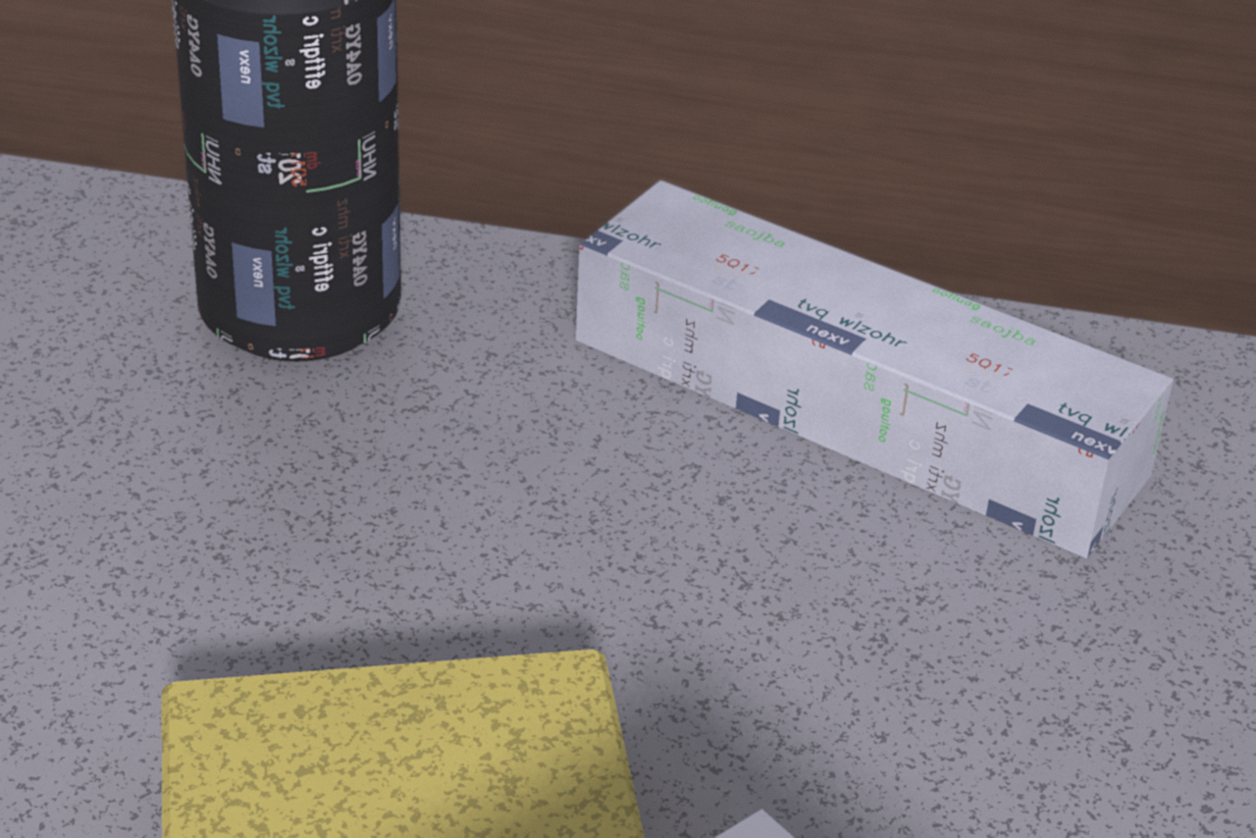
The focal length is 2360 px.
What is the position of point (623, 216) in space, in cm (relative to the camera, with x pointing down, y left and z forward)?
(-6.5, 0.1, 75.6)

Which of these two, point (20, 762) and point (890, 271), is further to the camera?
point (890, 271)

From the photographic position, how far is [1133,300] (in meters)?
2.086

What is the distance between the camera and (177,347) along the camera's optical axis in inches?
29.73

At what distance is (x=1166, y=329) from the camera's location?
2.586 feet

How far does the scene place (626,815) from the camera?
1.837 ft

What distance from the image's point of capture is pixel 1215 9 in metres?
2.526

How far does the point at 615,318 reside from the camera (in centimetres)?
75.1

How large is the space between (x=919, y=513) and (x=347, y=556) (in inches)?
6.72

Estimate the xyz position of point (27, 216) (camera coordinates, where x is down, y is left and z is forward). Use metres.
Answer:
(-0.070, 0.206, 0.811)

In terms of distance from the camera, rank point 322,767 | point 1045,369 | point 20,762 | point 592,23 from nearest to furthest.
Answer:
point 322,767
point 20,762
point 1045,369
point 592,23

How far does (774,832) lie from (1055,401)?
276 millimetres

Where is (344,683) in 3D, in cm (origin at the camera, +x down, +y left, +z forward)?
(6.6, 7.1, 59.0)

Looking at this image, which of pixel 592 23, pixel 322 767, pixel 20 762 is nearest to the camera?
pixel 322 767

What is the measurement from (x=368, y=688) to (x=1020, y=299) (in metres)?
1.555

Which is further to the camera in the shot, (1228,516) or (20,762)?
(1228,516)

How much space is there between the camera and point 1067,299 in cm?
208.3

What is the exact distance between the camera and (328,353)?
74.6 cm

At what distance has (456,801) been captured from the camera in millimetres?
561

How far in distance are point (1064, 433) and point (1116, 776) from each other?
105mm

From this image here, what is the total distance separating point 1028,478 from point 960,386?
0.110 ft

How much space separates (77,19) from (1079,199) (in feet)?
3.350
